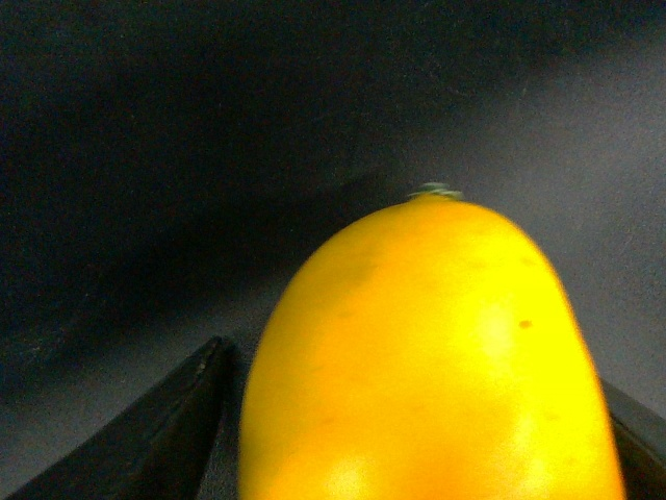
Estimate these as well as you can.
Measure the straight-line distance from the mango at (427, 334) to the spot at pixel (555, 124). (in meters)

0.084 meters.

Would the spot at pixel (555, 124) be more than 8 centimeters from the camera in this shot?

Yes.

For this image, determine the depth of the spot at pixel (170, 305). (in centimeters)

8.5 centimeters.

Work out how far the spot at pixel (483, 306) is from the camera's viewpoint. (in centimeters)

6.5 centimeters.

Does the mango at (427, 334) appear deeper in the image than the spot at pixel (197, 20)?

No.

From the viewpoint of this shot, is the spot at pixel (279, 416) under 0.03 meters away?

No.

